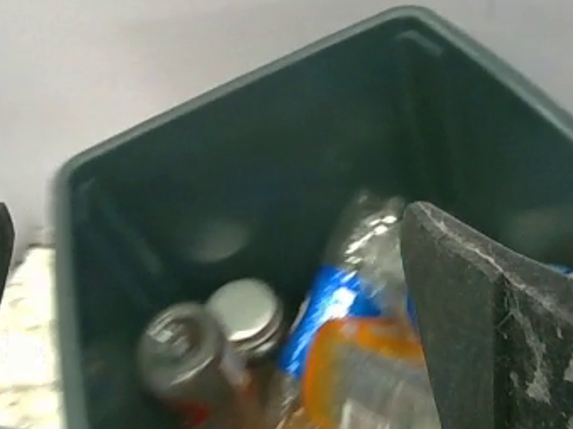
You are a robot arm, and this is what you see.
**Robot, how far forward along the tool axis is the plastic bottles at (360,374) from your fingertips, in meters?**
0.05

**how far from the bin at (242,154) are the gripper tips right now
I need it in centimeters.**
31

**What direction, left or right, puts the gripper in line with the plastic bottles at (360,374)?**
right

